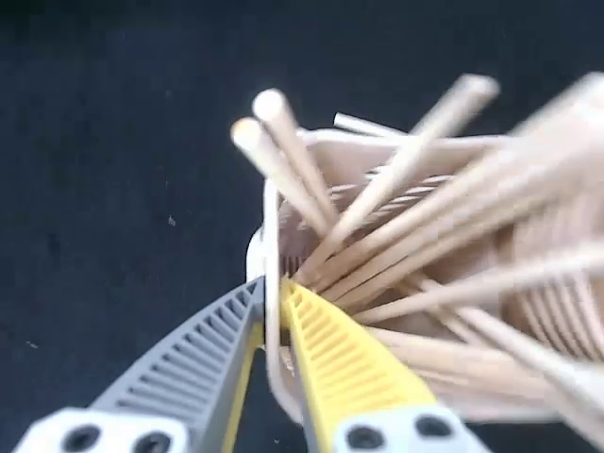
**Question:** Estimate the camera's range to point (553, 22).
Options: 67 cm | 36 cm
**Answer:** 36 cm

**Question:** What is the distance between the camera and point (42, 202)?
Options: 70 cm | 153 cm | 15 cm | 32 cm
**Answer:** 32 cm

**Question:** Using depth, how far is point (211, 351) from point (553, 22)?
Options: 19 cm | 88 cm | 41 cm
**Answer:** 41 cm

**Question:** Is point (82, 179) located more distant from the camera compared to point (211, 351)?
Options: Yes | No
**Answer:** Yes

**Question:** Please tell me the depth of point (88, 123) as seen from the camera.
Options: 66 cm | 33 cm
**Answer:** 33 cm

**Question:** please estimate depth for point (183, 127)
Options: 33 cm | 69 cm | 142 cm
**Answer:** 33 cm

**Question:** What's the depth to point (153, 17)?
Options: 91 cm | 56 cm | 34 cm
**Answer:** 34 cm

